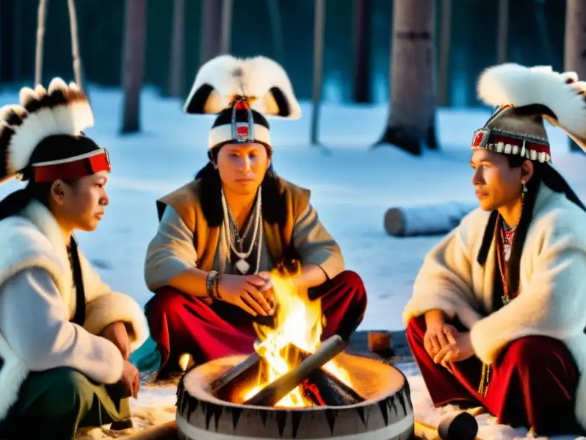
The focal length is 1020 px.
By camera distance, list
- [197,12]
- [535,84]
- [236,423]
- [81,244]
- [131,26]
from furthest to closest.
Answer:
[197,12] → [131,26] → [81,244] → [535,84] → [236,423]

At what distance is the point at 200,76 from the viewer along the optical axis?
17.4 ft

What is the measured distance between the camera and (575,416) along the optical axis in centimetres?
430

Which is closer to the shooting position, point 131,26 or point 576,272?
point 576,272

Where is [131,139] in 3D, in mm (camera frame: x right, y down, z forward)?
(-2442, -1218, 15402)

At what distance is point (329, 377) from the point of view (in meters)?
4.02

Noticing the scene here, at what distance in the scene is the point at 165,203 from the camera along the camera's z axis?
523 centimetres

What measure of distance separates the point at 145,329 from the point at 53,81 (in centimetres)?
118

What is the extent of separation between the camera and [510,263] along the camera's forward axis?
14.7ft

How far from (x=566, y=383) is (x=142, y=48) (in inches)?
481

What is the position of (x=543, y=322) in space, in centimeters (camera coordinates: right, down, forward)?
(103, 42, 420)

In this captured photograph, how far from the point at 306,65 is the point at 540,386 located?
2652 cm

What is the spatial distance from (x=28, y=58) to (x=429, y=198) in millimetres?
14583

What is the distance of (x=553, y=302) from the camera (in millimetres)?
4187

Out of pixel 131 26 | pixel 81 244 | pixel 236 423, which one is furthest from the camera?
pixel 131 26

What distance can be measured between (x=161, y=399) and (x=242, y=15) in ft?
79.7

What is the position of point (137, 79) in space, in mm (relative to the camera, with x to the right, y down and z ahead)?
(-2354, -2126, 15489)

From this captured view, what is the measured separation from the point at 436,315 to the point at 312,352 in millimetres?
704

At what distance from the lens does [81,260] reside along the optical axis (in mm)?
4404

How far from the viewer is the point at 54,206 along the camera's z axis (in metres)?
4.23

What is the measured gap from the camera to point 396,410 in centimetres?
385

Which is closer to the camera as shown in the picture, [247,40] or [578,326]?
[578,326]

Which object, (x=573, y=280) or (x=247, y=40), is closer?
(x=573, y=280)
